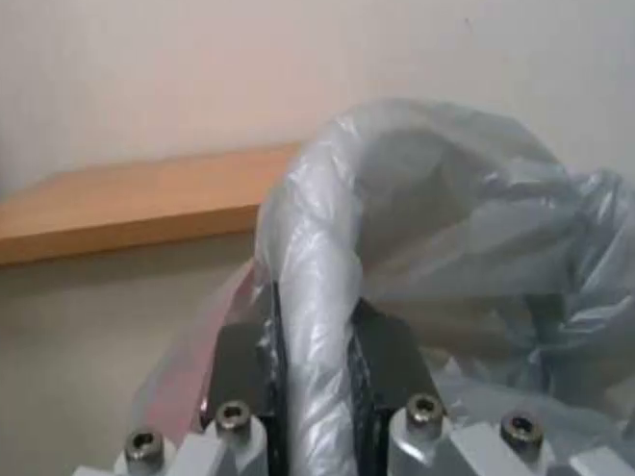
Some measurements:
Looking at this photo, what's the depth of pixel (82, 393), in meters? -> 0.317
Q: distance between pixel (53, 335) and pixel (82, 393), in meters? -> 0.038
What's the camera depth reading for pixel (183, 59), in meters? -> 0.589
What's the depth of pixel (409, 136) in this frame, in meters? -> 0.161
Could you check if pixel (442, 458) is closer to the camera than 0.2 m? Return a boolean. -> true
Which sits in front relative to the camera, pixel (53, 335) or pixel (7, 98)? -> pixel (53, 335)
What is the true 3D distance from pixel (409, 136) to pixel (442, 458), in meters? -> 0.092
